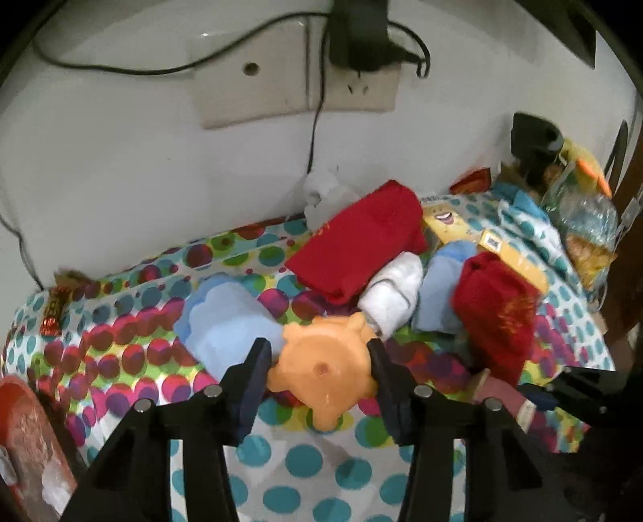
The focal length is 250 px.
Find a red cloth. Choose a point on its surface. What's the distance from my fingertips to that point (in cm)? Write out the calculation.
Where the fingertips would meet: pixel (316, 341), depth ≈ 13.1 cm
Red cloth: pixel (361, 245), depth ≈ 16.8 cm
Forward = object depth - fingertip depth = 16.8 - 13.1 = 3.7 cm
Right of the fingertips ≈ 3.1 cm
Down from the fingertips ≈ -5.7 cm
Distance = √(forward² + right² + down²) = √(3.7² + 3.1² + (-5.7)²) = 7.5 cm
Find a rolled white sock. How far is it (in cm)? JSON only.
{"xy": [396, 289], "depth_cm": 16.7}
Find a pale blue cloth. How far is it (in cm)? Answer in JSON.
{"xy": [225, 321], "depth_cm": 15.1}
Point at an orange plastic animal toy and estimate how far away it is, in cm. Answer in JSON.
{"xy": [321, 373], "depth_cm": 10.5}
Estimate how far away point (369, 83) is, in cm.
15.9
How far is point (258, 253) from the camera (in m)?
0.230
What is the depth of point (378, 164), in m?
0.241
